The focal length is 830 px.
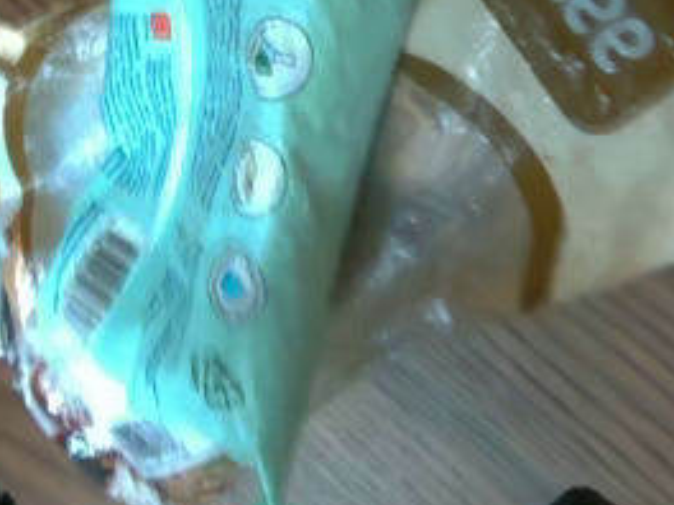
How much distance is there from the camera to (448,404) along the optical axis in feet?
0.665

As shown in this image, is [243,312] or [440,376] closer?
[243,312]

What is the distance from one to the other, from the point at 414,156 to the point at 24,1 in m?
0.134

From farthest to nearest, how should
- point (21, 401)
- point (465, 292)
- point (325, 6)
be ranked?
point (21, 401) > point (465, 292) > point (325, 6)

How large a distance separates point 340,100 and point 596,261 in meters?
0.057

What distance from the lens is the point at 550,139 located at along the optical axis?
13.8cm

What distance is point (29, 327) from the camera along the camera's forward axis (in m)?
0.204

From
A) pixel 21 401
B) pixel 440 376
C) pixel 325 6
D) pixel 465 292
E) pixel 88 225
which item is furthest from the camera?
pixel 21 401

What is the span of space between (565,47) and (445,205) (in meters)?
0.033

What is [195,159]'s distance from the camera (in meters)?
0.156

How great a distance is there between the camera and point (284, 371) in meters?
0.141

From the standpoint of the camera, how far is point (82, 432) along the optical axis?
8.52 inches

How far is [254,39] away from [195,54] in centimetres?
2.7

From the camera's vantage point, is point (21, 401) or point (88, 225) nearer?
point (88, 225)

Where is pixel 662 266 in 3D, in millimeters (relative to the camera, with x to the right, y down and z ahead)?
(64, 3, 165)

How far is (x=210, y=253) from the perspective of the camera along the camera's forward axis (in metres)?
0.142

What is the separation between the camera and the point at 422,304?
0.153 metres

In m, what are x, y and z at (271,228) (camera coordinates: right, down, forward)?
(-0.011, -0.004, 0.134)

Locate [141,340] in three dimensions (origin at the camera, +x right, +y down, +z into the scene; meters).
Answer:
(-0.038, 0.017, 0.159)

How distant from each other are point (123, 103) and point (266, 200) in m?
0.059

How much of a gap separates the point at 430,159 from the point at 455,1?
27 millimetres

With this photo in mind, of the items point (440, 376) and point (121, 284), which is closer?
point (121, 284)

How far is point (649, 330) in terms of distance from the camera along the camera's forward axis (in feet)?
0.593
